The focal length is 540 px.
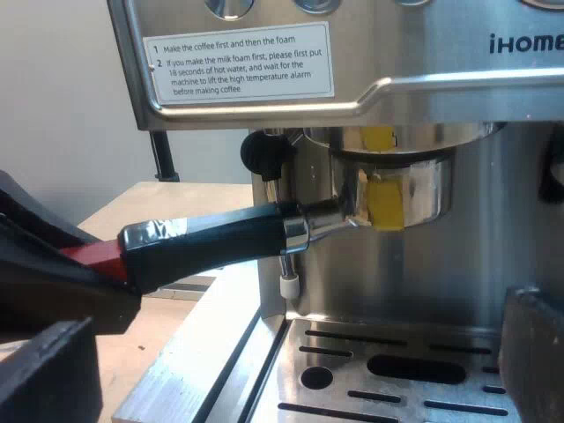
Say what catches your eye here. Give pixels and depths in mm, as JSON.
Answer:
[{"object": "machine", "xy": [493, 88], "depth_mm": 174}]

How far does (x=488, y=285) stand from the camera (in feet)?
1.072

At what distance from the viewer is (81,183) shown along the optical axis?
4.745 ft

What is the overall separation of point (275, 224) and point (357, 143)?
58mm

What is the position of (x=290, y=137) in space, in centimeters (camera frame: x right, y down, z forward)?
(0.0, -5.0, 32.2)

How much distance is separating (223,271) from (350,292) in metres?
0.136

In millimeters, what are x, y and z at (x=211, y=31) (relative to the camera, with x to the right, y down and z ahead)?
(-27, -67, 190)

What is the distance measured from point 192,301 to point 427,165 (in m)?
0.327

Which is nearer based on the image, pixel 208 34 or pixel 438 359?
pixel 208 34

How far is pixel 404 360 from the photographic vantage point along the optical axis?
0.326 metres

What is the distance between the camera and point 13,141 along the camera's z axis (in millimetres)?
1440

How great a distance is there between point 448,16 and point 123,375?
368mm

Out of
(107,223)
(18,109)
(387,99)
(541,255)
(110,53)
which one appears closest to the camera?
(387,99)

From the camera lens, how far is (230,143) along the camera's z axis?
1365 mm

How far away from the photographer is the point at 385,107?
0.186 meters

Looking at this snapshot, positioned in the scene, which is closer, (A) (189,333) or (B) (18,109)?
(A) (189,333)

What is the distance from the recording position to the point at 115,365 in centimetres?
44.2

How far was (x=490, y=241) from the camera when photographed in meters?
0.314
